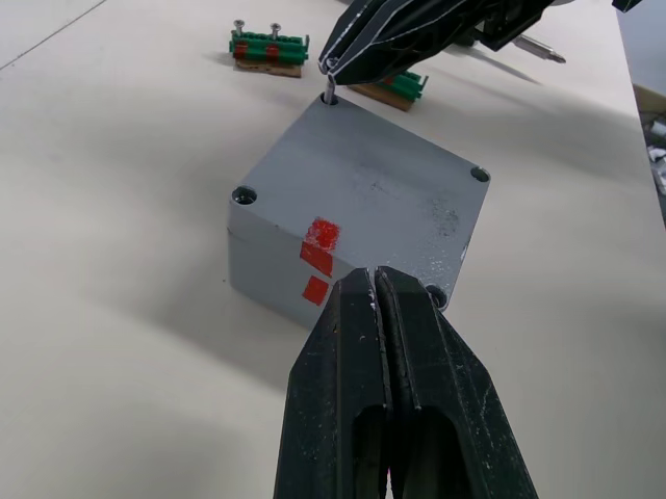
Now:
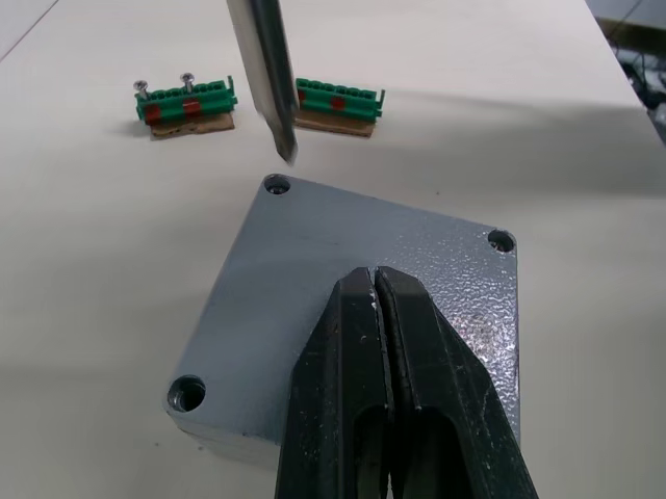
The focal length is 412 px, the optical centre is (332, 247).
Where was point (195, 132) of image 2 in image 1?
[269, 72]
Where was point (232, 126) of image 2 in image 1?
[299, 75]
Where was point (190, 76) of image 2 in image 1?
[278, 26]
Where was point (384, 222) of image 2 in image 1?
[398, 154]
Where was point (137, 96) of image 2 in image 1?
[233, 32]
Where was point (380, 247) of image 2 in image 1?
[390, 168]
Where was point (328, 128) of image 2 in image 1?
[375, 96]
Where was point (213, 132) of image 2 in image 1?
[283, 76]
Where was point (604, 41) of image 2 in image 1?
[632, 87]
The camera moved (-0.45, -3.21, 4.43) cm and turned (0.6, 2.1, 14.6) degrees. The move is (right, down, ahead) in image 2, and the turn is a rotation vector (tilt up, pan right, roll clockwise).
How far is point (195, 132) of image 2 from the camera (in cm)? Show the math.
Same point in image 1: (269, 72)
Lens distortion: small
With the camera's turn undone = (269, 72) rotated by (-0.6, -2.1, -14.6) degrees = (212, 99)
Disparity in y = 99 - 132 = -33 px
Pixels from centre = 99 - 247 = -148 px
Depth = (focal length * move down - pixels from centre * move ahead) / disparity = (412 * (-3.21) - (-148) * 4.43) / (-33) = (-1322.52 - (-655.64)) / (-33) = -666.88 / (-33) = 20.2 cm
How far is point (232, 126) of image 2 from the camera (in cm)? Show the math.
Same point in image 1: (299, 75)
Lens distortion: small
With the camera's turn undone = (299, 75) rotated by (-0.6, -2.1, -14.6) degrees = (242, 95)
Disparity in y = 95 - 126 = -31 px
Pixels from centre = 95 - 247 = -152 px
Depth = (focal length * move down - pixels from centre * move ahead) / disparity = (412 * (-3.21) - (-152) * 4.43) / (-31) = (-1322.52 - (-673.36)) / (-31) = -649.16 / (-31) = 20.9 cm
